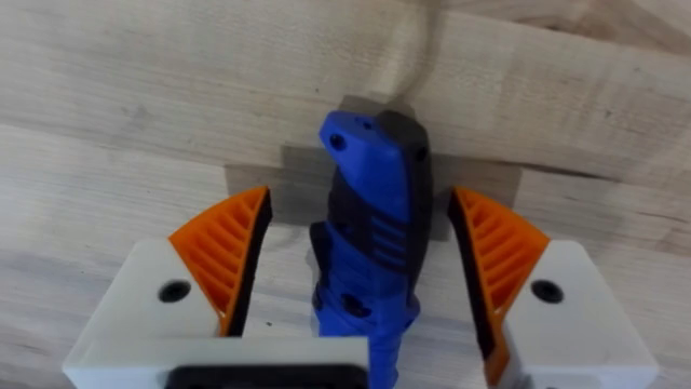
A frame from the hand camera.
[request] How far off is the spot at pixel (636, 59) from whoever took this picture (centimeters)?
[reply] I'd estimate 16.5 centimeters.
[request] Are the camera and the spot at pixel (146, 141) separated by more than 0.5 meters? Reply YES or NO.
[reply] NO
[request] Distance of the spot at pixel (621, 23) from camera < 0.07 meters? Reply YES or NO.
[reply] NO
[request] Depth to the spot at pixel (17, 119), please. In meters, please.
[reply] About 0.206 meters.
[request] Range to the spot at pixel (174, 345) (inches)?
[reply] Roughly 4.2 inches.
